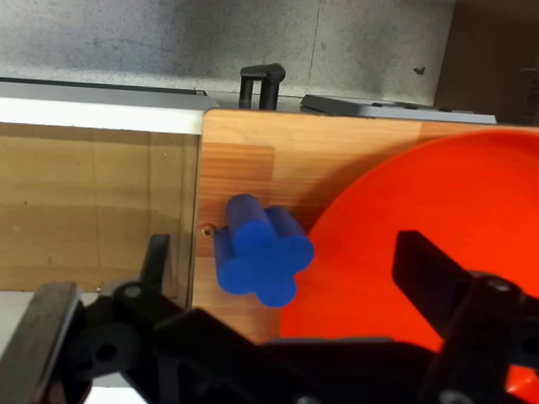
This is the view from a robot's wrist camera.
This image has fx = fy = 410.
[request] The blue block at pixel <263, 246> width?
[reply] approx. 48 mm
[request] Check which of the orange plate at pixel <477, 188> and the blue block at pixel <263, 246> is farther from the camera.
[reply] the orange plate
